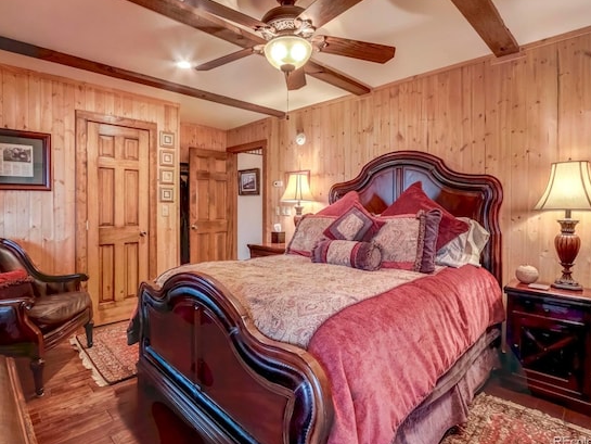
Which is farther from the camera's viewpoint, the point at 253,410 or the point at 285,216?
the point at 285,216

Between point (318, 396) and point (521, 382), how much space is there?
7.03 ft

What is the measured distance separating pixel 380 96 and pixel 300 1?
1.82m

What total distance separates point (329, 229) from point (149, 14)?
204 cm

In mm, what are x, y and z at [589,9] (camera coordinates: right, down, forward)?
(1914, -1391, 2313)

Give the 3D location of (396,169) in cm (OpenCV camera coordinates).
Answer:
(100, -52, 343)

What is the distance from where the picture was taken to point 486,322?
7.79 feet

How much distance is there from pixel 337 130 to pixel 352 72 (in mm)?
868

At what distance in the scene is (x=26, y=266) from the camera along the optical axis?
278 cm

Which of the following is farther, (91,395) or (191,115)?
(191,115)

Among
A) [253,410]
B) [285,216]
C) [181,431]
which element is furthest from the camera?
[285,216]

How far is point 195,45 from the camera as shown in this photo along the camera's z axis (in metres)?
2.60

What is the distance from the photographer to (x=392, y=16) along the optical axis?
229 centimetres

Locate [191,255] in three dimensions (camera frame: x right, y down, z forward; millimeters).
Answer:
(-1595, 511, 5069)

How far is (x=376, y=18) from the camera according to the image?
230 centimetres

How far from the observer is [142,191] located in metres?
3.87

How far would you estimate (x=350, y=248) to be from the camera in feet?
8.25

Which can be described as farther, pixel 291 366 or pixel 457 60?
pixel 457 60

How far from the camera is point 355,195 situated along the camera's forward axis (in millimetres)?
3429

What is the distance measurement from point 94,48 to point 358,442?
10.4 ft

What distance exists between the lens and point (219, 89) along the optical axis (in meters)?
3.63

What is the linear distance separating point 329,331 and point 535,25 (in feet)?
8.78

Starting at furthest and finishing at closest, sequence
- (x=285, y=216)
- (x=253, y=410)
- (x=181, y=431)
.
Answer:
(x=285, y=216) → (x=181, y=431) → (x=253, y=410)
